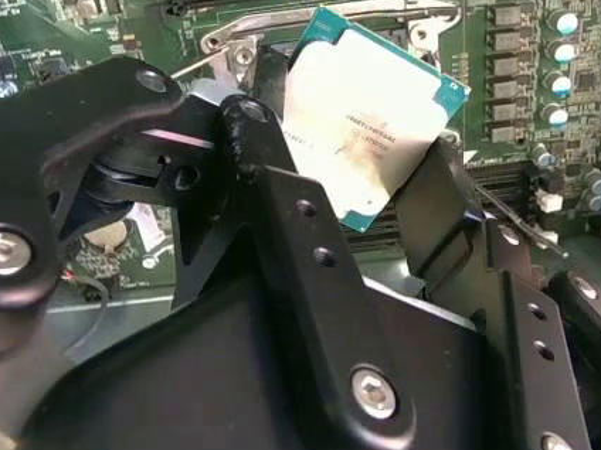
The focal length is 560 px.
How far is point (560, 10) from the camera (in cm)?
22.4
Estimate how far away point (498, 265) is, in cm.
10.8
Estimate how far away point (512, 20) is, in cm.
22.0
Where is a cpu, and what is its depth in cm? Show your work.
Position in the image: (362, 130)
Endpoints: (286, 83), (418, 163)
Span in pixels = √((418 - 286)² + (163 - 83)²) = 154 px
Physical span ≈ 4.1 cm
Distance from the camera = focal length · physical span / span in pixels = 560 · 4.1 / 154 = 14.9 cm
